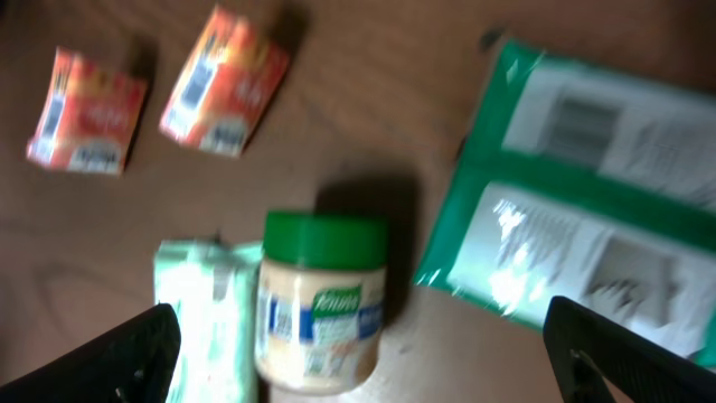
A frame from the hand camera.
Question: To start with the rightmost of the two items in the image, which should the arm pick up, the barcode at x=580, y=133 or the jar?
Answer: The barcode

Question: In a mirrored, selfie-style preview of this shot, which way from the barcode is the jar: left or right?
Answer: Right

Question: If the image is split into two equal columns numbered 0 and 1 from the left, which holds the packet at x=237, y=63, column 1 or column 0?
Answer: Column 0

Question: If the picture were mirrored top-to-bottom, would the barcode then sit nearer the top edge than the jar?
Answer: No

